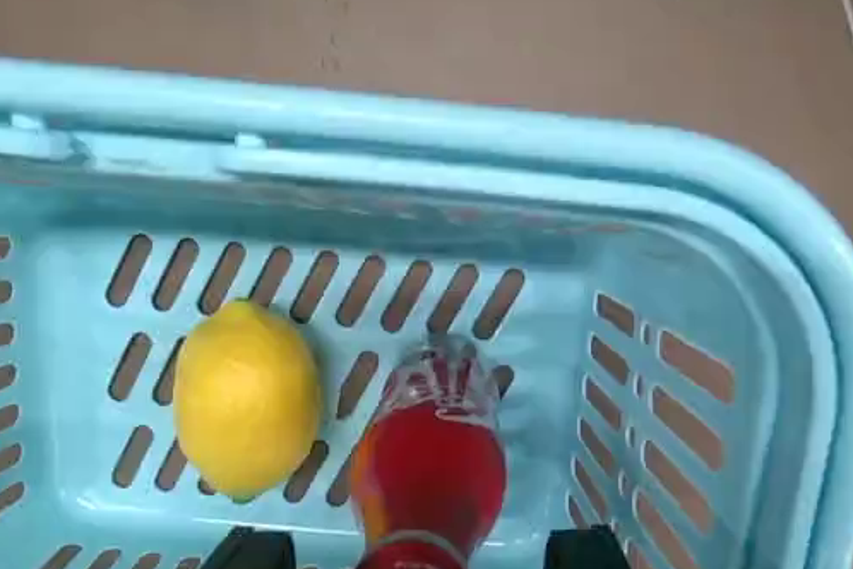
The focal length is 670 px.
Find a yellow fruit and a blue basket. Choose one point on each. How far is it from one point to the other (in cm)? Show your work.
Yellow fruit: at (247, 396), depth ≈ 26.4 cm
Blue basket: at (804, 331), depth ≈ 14.0 cm
Gap across the image ≈ 16.1 cm
Depth gap = 26.4 − 14.0 = 12.4 cm
Total distance = √(gap across the image² + depth gap²) = √(16.1² + 12.4²) = 20.3 cm
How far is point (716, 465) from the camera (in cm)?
18.0
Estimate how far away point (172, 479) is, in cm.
33.4
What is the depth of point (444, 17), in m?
0.29
